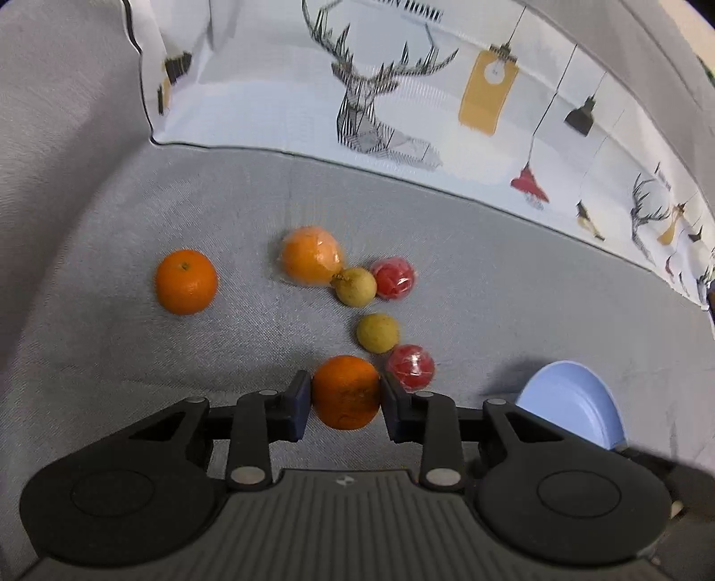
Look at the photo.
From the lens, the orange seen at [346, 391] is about 137 millimeters away.
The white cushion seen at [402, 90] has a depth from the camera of 332 millimeters.
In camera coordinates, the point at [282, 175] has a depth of 264 millimeters.
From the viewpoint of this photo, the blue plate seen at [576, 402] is 255 millimeters away.
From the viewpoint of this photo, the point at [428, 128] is 354 millimeters away.
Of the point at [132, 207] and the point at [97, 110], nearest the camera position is the point at [97, 110].
